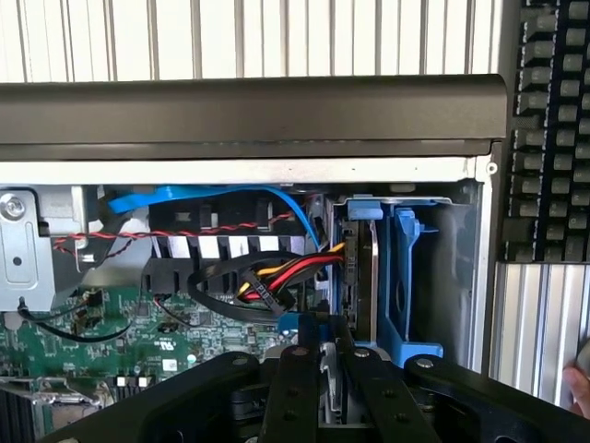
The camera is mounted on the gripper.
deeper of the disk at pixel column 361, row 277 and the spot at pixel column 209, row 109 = disk at pixel column 361, row 277
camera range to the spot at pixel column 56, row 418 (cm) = 35.4
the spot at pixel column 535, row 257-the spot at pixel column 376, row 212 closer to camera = spot at pixel column 376, row 212
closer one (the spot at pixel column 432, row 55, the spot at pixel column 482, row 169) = spot at pixel column 482, row 169
